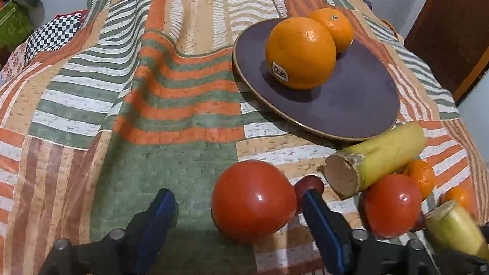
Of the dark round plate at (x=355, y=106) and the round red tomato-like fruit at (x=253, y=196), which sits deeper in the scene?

That's the dark round plate.

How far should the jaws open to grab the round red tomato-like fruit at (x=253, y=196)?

Around 5 centimeters across.

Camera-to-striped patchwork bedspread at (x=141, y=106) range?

Approximately 16 centimeters.

